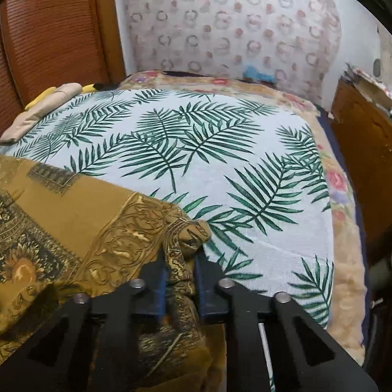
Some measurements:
Tell me how much more distant pixel (x=57, y=134) is than pixel (x=177, y=233). Give it in millimetres.
=> Roughly 140 mm.
Depth comparison between pixel (x=99, y=174) and pixel (x=277, y=80): which is farther?
=> Pixel (x=277, y=80).
Which of the two, pixel (x=309, y=284) or pixel (x=179, y=172), is further from the camera?
=> Pixel (x=179, y=172).
At what distance from the camera does pixel (x=226, y=230) appear? Give it in millimetres.
=> Roughly 142 mm.
What's the straight distance from pixel (x=309, y=284) over to pixel (x=179, y=172)? Give it in millimetres.
=> Roughly 154 mm.
